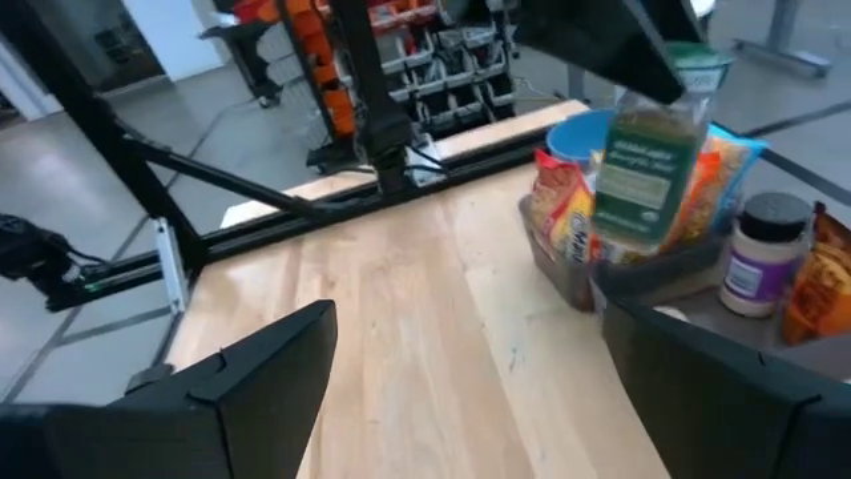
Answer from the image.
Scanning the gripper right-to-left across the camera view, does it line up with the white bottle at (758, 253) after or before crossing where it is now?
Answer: Before.
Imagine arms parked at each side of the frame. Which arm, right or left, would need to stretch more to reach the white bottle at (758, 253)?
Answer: Left.
